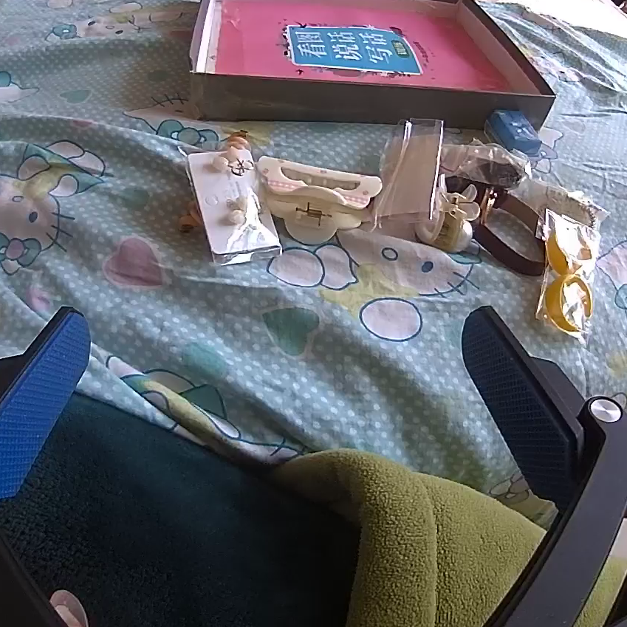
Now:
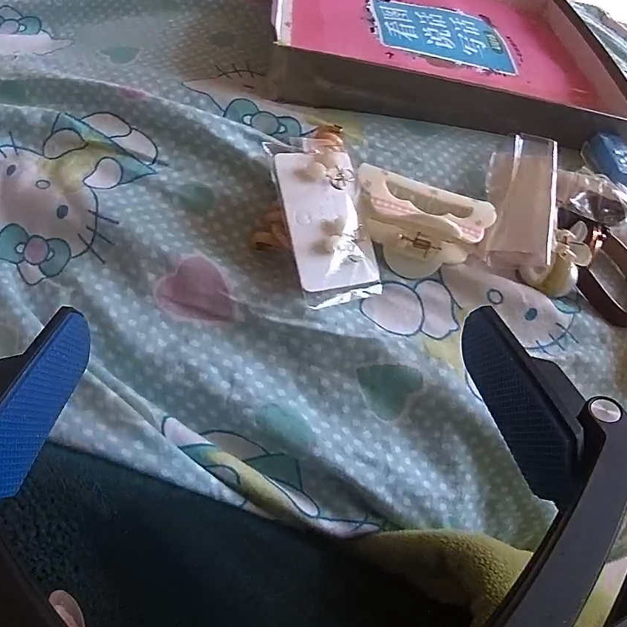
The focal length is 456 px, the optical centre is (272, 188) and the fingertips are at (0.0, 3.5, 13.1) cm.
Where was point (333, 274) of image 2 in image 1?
[236, 239]
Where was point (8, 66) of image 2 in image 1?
out of view
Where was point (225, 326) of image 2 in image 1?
[158, 289]
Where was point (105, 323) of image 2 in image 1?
[66, 294]
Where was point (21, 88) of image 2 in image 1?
out of view
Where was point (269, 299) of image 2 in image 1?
[189, 264]
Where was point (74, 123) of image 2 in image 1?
[40, 151]
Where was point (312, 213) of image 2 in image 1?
[218, 196]
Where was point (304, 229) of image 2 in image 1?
[213, 208]
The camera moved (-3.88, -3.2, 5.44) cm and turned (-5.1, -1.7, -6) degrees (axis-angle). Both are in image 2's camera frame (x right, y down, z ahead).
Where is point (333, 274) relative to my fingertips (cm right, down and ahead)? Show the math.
In image 1: (236, 239)
Lens distortion: small
With the camera's turn undone = (236, 239) rotated by (5.1, 1.7, 6) degrees = (247, 195)
Disparity in x = 247 - 333 = -86 px
Pixels from centre = 247 - 272 = -25 px
Depth = (focal length * move right - pixels from centre * move ahead) / disparity = (456 * (-3.88) - (-25) * 5.44) / (-86) = (-1769.28 - (-136)) / (-86) = -1633.28 / (-86) = 19.0 cm
Right of the camera = (x - centre x) * depth / focal length = (333 - 272) * 19.0 / 456 = 2.5 cm
Down from the camera = (y - centre y) * depth / focal length = (274 - 188) * 19.0 / 456 = 3.6 cm
From the fingertips = (right, down, depth) - fingertips = (2.5, 3.6, 19.0) - (0.0, 3.5, 13.1) = (2.5, 0.1, 5.9) cm
Between the fingers? no
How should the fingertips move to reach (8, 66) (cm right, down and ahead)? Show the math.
In image 1: out of view, so can't triangulate
Estimated depth ~ 25.4 cm
Right of the camera ~ -17.3 cm
Down from the camera ~ -8.0 cm
From the fingertips = (right, down, depth) - fingertips = (-17.3, -8.0, 25.4) - (0.0, 3.5, 13.1) = (-17.3, -11.5, 12.3) cm
Between the fingers? no
